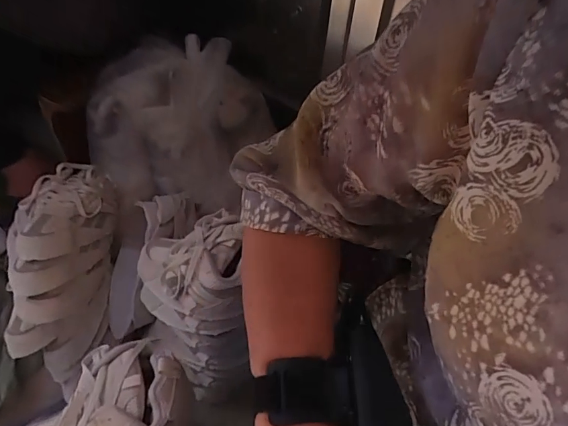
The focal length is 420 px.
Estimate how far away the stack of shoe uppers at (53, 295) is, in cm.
68.0
